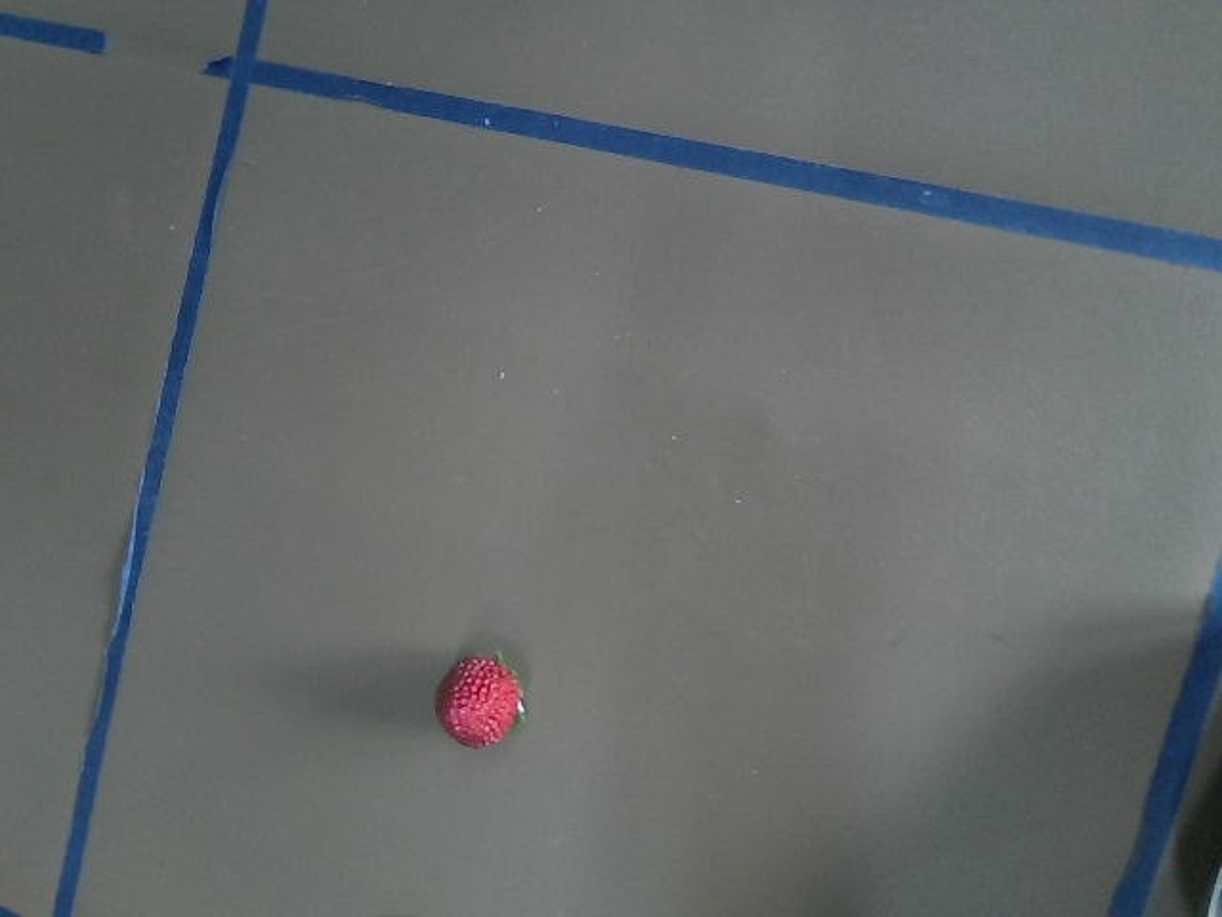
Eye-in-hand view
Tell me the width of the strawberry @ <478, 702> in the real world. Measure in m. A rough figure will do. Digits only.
0.03
